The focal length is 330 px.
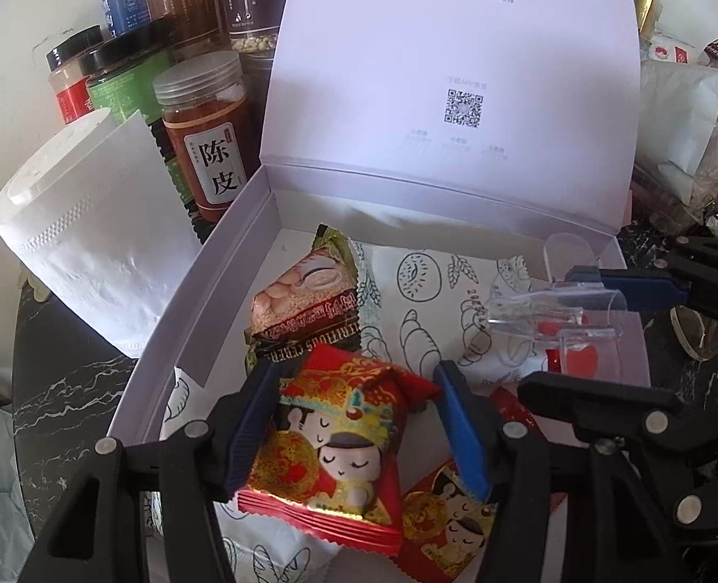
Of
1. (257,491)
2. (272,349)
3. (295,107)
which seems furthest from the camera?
(295,107)

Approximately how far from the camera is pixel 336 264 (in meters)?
0.157

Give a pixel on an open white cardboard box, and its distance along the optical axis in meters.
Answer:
(219, 277), 0.157 meters

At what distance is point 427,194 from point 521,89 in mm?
82

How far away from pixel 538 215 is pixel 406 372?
0.396 ft

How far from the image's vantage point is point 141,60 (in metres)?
0.137

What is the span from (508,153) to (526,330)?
0.313ft

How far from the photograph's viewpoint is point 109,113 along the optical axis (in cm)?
9.6

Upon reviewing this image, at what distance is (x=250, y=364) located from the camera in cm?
14.1

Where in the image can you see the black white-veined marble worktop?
(64, 393)

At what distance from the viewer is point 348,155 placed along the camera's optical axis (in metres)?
0.169

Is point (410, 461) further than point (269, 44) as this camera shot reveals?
No

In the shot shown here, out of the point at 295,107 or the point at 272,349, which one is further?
the point at 295,107

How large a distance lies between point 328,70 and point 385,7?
0.052m

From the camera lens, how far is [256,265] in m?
0.194

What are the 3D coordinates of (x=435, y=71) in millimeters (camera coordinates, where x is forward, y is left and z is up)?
(141, -41, 115)

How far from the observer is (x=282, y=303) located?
5.49 inches

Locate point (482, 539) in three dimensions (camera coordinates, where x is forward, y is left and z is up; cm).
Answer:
(10.4, -5.3, -10.8)

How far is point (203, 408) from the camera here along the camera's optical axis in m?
0.106

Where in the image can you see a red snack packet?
(335,441)
